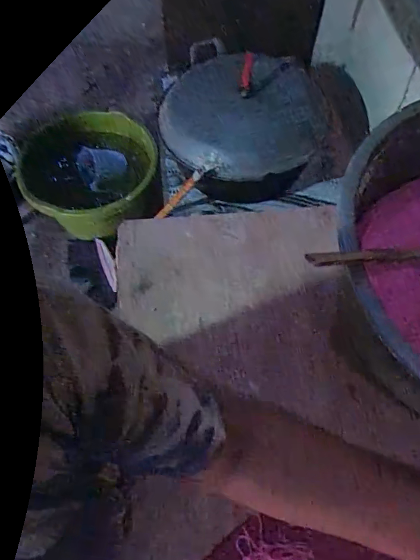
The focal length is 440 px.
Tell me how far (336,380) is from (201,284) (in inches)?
8.47

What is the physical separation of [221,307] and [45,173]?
156.4 cm

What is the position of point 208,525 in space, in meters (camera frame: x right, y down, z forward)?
(-0.002, 0.262, 0.465)

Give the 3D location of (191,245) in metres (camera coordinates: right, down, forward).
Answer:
(-0.027, -0.050, 0.626)

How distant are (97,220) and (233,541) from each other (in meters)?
1.282

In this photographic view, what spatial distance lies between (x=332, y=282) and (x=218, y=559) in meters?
0.341

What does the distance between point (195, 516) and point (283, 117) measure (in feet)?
3.731

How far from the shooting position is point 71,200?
6.317 ft

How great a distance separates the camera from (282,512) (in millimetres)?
384

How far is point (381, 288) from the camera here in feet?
1.665

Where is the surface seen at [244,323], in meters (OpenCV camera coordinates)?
(0.046, 0.057, 0.572)

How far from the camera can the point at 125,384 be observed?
0.287 m

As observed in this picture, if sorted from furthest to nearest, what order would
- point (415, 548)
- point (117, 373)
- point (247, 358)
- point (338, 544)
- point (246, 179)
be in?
point (246, 179) > point (247, 358) > point (338, 544) > point (415, 548) > point (117, 373)

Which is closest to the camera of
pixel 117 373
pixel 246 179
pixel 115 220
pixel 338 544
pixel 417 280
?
pixel 117 373

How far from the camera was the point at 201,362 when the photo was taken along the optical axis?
568mm

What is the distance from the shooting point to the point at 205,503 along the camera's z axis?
1.538 feet

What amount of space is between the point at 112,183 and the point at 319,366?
150.9 cm

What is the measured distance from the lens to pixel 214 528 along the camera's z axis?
0.464 m

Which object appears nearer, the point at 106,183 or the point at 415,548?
the point at 415,548

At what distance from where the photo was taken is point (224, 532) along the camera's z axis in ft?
1.519

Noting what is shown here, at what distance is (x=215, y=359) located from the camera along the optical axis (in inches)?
22.39

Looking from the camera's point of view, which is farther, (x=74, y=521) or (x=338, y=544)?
(x=338, y=544)

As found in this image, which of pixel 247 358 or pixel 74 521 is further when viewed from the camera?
pixel 247 358
